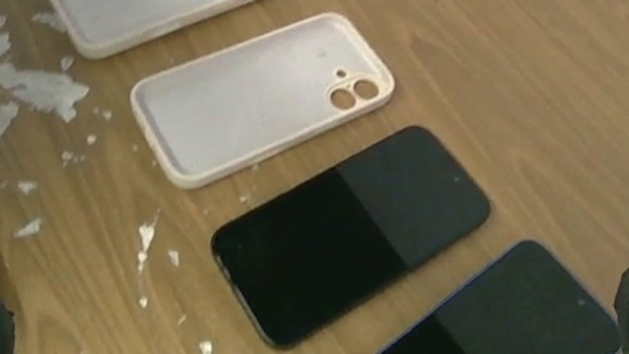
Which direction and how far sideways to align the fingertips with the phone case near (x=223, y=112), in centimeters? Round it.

left 5 cm

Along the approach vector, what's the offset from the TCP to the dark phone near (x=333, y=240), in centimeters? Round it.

approximately 20 cm

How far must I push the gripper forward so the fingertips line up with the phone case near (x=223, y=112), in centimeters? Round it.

approximately 26 cm

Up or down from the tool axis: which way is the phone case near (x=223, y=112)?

down

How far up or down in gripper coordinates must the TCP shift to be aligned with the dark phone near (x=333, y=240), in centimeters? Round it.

down 15 cm

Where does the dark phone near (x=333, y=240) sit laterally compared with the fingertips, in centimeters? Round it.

right 1 cm

